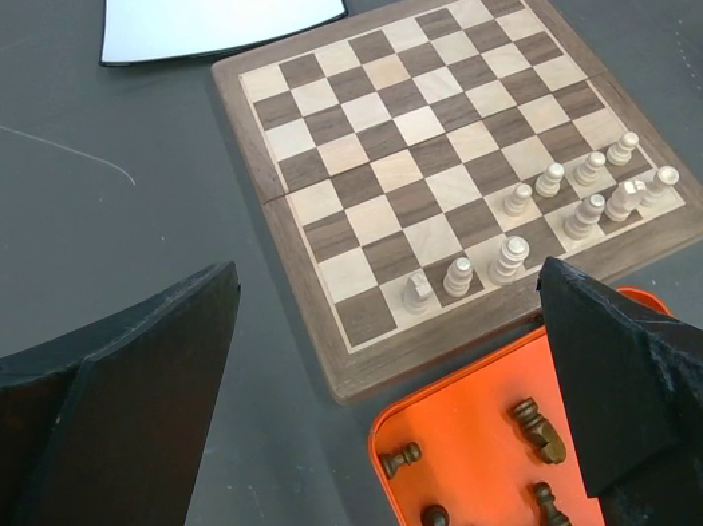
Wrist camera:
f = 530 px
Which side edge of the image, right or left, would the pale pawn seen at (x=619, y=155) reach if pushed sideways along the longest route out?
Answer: Left.
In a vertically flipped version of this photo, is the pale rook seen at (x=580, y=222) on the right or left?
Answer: Right.
